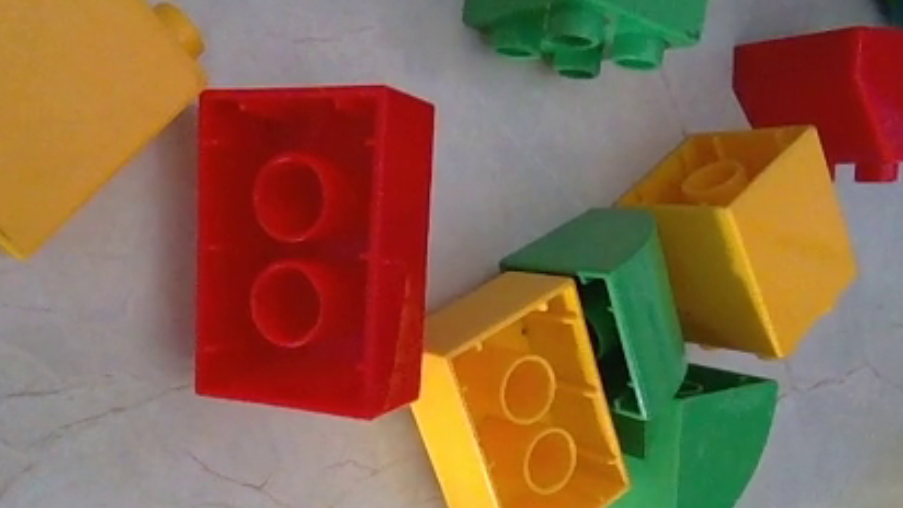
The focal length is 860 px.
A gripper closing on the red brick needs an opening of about 3.6 centimeters.
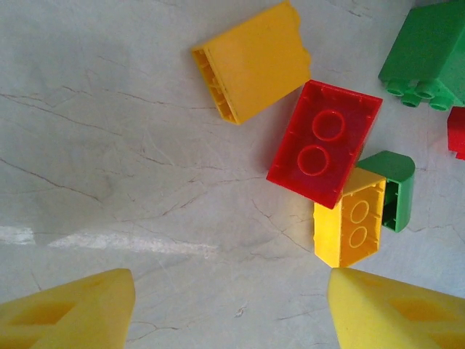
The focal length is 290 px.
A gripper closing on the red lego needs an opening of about 3.2 centimeters.
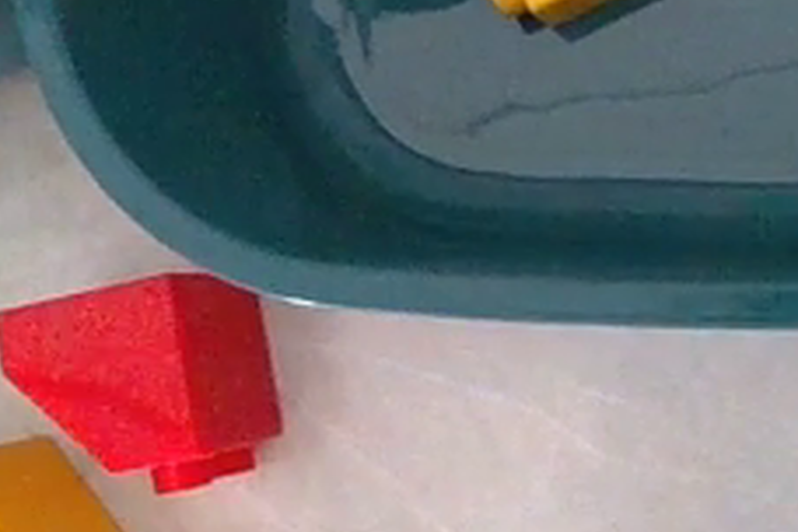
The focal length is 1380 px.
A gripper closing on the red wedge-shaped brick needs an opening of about 3.8 centimeters.
